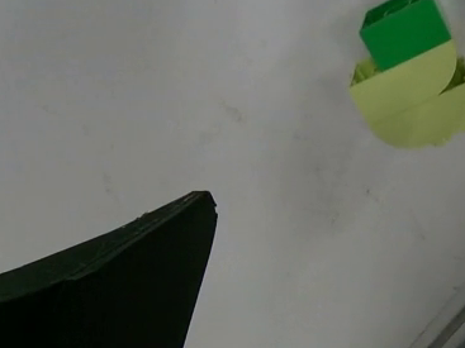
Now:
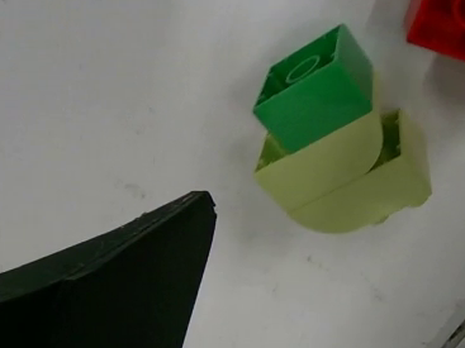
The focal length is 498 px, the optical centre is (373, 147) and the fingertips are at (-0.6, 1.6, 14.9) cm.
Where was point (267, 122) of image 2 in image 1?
[368, 42]
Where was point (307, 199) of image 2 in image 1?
[387, 114]
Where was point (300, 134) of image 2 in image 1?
[391, 55]
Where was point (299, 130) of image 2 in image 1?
[390, 51]
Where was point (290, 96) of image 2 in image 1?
[387, 24]
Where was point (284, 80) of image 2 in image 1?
[382, 14]
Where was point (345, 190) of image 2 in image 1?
[419, 108]
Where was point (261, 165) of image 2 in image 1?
[354, 82]
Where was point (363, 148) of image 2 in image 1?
[438, 73]
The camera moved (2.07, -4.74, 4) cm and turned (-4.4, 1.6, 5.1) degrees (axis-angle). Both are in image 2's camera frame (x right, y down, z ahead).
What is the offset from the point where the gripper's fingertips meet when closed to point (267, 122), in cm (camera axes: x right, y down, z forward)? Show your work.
Same point in image 1: (368, 42)
Lens distortion: small
With the camera's turn undone = (368, 42) rotated by (4.4, -1.6, -5.1) degrees = (343, 3)
Shift in y = 3 - 122 = -119 px
Pixels from centre = 3 - 147 = -144 px
Depth = (focal length * move down - pixels from centre * move ahead) / shift = (498 * (-4.74) - (-144) * 4) / (-119) = (-2360.52 - (-576)) / (-119) = -1784.52 / (-119) = 15.0 cm
Right of the camera = (x - centre x) * depth / focal length = (267 - 373) * 15.0 / 498 = -3.2 cm
Down from the camera = (y - centre y) * depth / focal length = (122 - 147) * 15.0 / 498 = -0.8 cm
Offset = (right, down, depth) - fingertips = (-3.2, -0.8, 15.0) - (-0.6, 1.6, 14.9) = (-2.6, -2.4, 0.1) cm
Between the fingers? no
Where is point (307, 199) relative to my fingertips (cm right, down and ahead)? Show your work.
Same point in image 1: (387, 114)
Lens distortion: small
With the camera's turn undone = (387, 114) rotated by (4.4, -1.6, -5.1) degrees = (368, 75)
Shift in y = 75 - 199 = -124 px
Pixels from centre = 75 - 147 = -72 px
Depth = (focal length * move down - pixels from centre * move ahead) / shift = (498 * (-4.74) - (-72) * 4) / (-124) = (-2360.52 - (-288)) / (-124) = -2072.52 / (-124) = 16.7 cm
Right of the camera = (x - centre x) * depth / focal length = (307 - 373) * 16.7 / 498 = -2.2 cm
Down from the camera = (y - centre y) * depth / focal length = (199 - 147) * 16.7 / 498 = 1.7 cm
Offset = (right, down, depth) - fingertips = (-2.2, 1.7, 16.7) - (-0.6, 1.6, 14.9) = (-1.6, 0.1, 1.8) cm
Between the fingers? maybe
